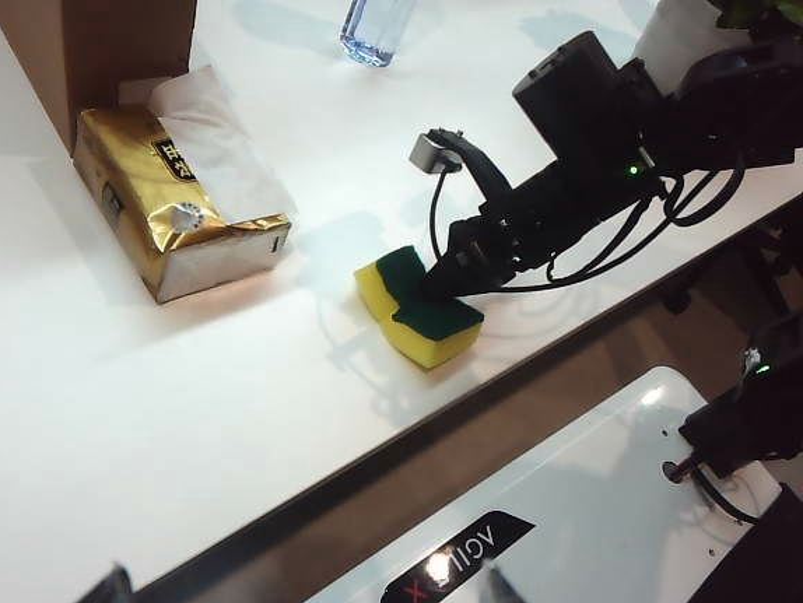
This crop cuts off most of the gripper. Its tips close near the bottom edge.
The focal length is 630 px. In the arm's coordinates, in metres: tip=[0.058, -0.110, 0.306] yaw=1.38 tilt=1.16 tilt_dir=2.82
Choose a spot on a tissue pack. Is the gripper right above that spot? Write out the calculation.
Tissue pack: at (185, 251)
Going straight down, the gripper lands: below the picture
Offset right in the picture ≈ -0.051 m
Offset up in the picture ≈ 0.267 m
Picture right, in the arm's axes = (cos(yaw), sin(yaw)) = (cos(1.38), sin(1.38)) = (0.190, 0.982)
Picture up, in the arm's axes = (-sin(yaw), cos(yaw)) = (-0.982, 0.190)
Move = offset right × picture right + offset up × picture up = -0.051 × (0.190, 0.982) + 0.267 × (-0.982, 0.190) = (-0.272, 0.001) m
Goal = tip + move = (0.058, -0.110) + (-0.272, 0.001) = (-0.214, -0.109) m
Distance to move = √((-0.272)² + 0.001²) = 0.272 m
Lined up (within 0.02 m)? 0.272 ≥ 0.02, so no
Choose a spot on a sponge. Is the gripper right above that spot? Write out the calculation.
Sponge: at (431, 332)
Going straight down, the gripper lands: below the picture
Offset right in the picture ≈ 0.137 m
Offset up in the picture ≈ 0.268 m
Picture right, in the arm's axes = (cos(yaw), sin(yaw)) = (cos(1.38), sin(1.38)) = (0.190, 0.982)
Picture up, in the arm's axes = (-sin(yaw), cos(yaw)) = (-0.982, 0.190)
Move = offset right × picture right + offset up × picture up = 0.137 × (0.190, 0.982) + 0.268 × (-0.982, 0.190) = (-0.237, 0.185) m
Goal = tip + move = (0.058, -0.110) + (-0.237, 0.185) = (-0.179, 0.075) m
Distance to move = √((-0.237)² + 0.185²) = 0.301 m
Lined up (within 0.02 m)? 0.301 ≥ 0.02, so no
